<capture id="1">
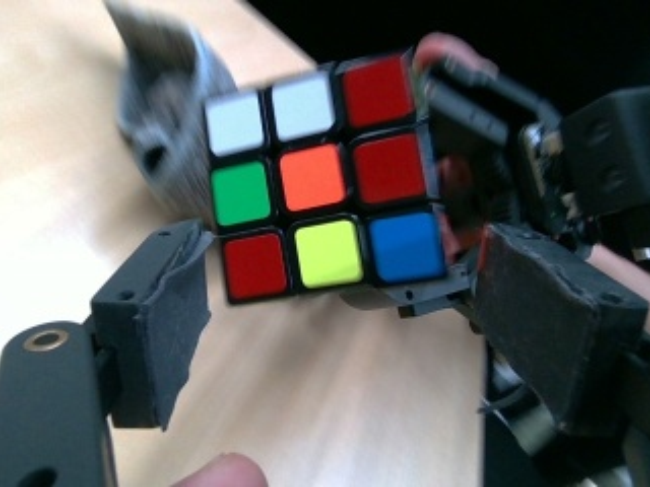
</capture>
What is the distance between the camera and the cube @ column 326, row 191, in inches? ~5.7 inches.
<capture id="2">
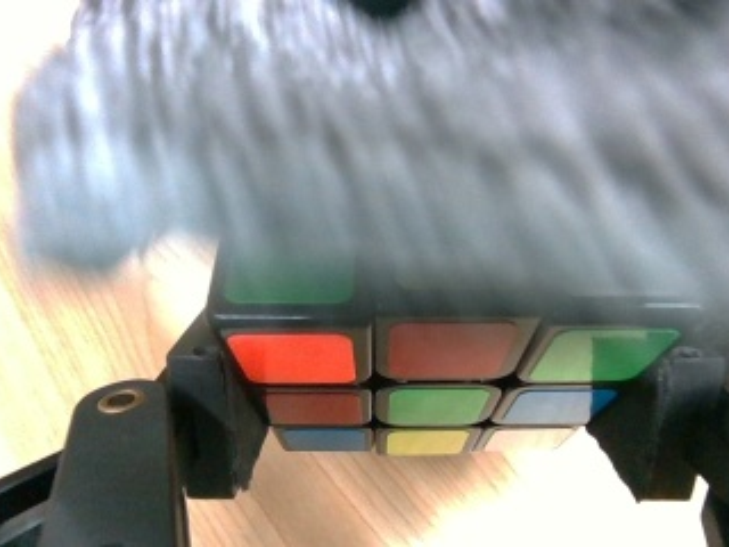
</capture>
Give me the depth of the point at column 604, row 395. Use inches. ~3.3 inches.
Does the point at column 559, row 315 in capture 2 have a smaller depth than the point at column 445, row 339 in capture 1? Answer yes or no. Yes.
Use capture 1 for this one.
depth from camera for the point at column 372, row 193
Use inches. ~5.6 inches.
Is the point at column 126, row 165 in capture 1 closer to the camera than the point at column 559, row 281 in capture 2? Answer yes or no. No.
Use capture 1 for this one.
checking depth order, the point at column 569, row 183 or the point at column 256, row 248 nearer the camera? The point at column 256, row 248.
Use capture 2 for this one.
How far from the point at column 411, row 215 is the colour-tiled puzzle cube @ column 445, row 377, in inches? ~1.1 inches.
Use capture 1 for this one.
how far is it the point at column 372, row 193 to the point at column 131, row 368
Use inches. ~3.7 inches.
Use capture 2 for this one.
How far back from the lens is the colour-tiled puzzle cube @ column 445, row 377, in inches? ~3.1 inches.
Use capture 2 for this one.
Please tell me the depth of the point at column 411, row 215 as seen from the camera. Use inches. ~2.7 inches.
